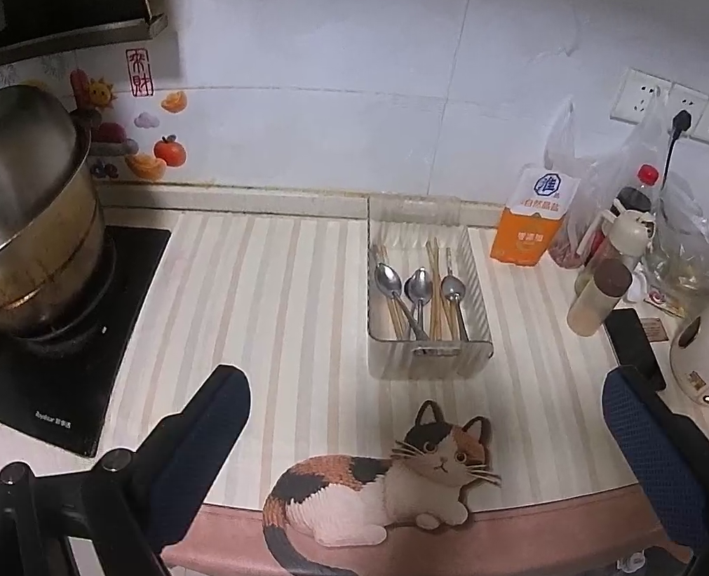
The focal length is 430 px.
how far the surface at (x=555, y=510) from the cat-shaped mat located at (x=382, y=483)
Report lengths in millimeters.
approx. 213 mm
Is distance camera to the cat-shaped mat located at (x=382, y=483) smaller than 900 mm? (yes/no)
yes
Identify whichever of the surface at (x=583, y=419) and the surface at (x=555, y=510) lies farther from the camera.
the surface at (x=583, y=419)
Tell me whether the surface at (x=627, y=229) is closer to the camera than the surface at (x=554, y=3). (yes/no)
no
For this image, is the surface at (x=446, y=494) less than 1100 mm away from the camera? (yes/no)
yes
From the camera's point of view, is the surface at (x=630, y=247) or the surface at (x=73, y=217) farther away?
the surface at (x=630, y=247)
